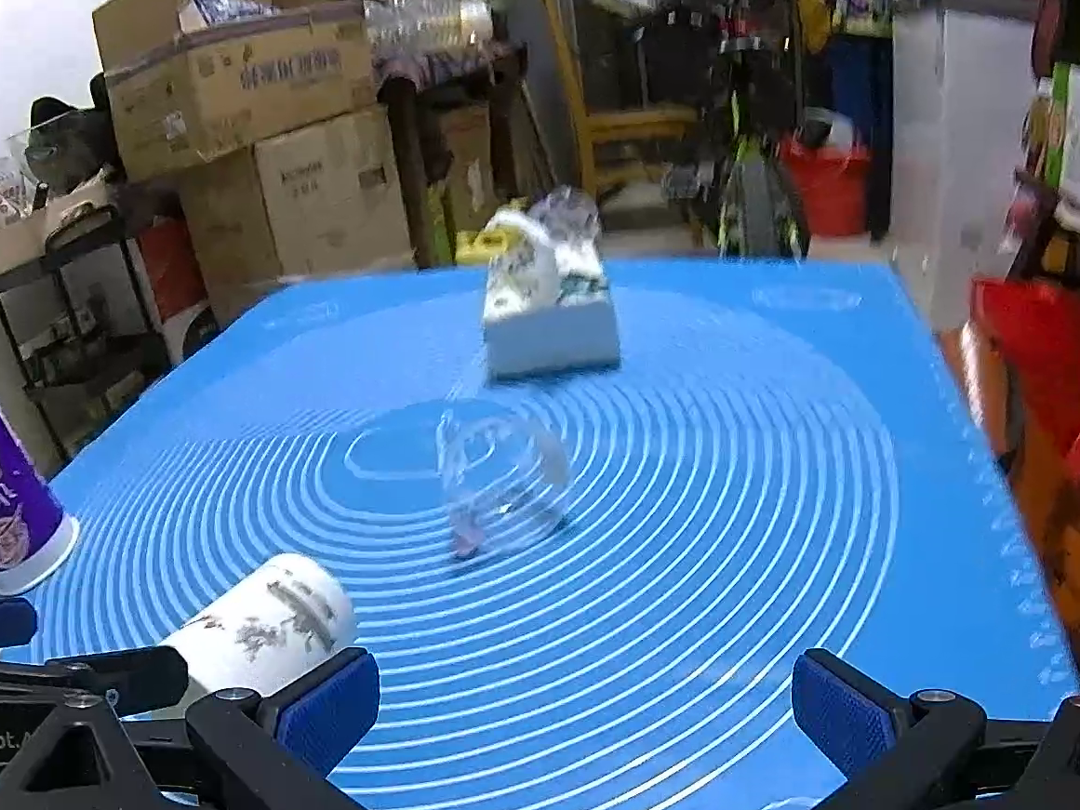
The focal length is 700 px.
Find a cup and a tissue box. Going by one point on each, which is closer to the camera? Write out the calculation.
Cup: pixel (21, 530), depth ≈ 33.0 cm
Tissue box: pixel (569, 332), depth ≈ 46.1 cm
Compare the depths: 33.0 < 46.1
Closer to the camera: cup
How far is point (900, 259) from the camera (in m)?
1.74
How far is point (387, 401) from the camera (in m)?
0.47
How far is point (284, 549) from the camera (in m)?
0.35
